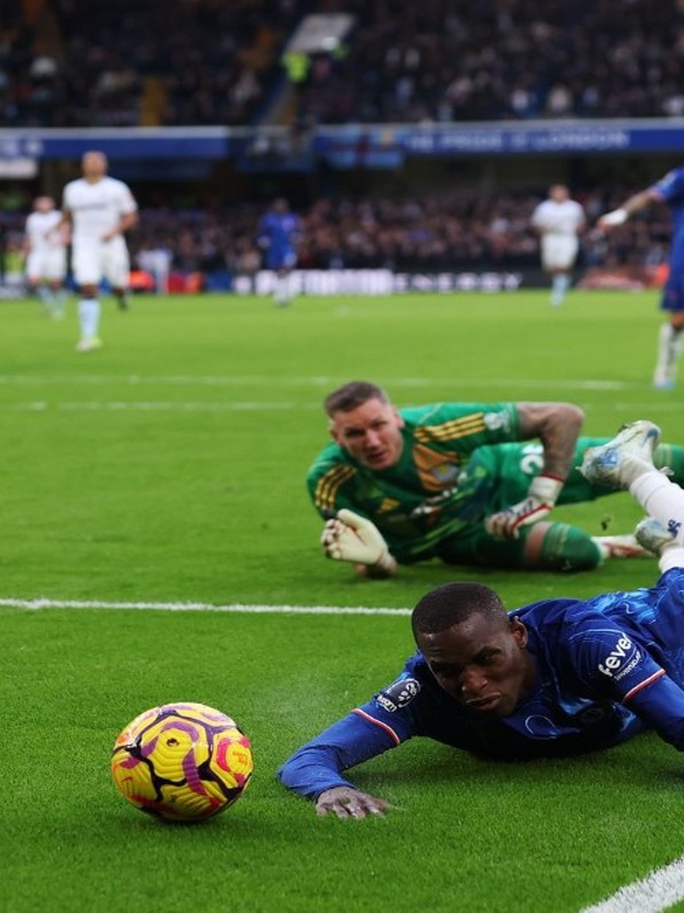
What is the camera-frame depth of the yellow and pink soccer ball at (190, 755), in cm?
439.8
